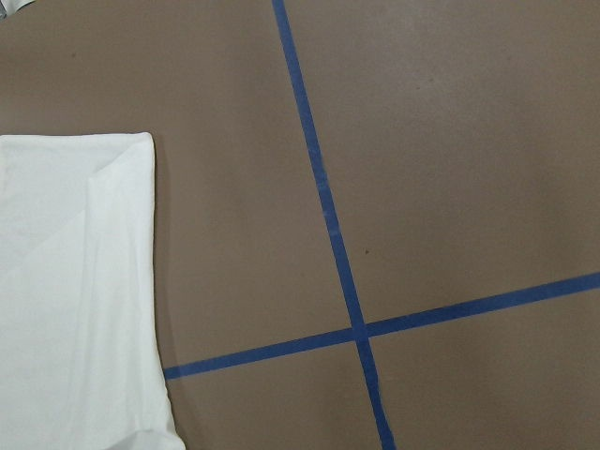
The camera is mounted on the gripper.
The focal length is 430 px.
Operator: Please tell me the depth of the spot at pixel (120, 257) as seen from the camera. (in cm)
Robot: 38.7cm.
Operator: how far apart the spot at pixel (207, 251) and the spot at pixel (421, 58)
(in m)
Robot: 0.231m.
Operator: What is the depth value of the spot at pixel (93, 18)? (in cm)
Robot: 42.9cm.
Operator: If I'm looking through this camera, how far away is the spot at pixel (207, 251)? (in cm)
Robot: 36.9cm.
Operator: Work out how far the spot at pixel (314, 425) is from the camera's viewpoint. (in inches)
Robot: 13.0in.
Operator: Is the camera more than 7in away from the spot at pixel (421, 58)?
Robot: Yes.
